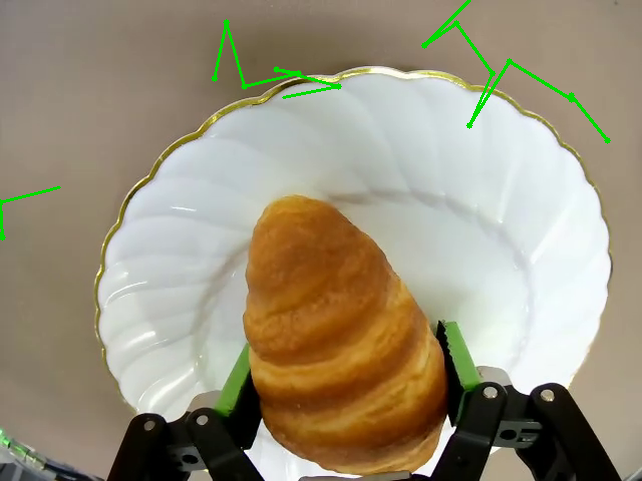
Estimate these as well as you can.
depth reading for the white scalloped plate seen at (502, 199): 11.0 cm
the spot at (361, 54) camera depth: 9.9 cm
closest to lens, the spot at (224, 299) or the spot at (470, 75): the spot at (470, 75)
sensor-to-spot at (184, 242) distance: 11.0 cm
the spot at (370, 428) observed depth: 9.9 cm
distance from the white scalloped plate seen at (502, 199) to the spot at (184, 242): 10.4 cm
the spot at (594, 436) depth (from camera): 6.8 cm
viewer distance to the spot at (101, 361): 14.9 cm
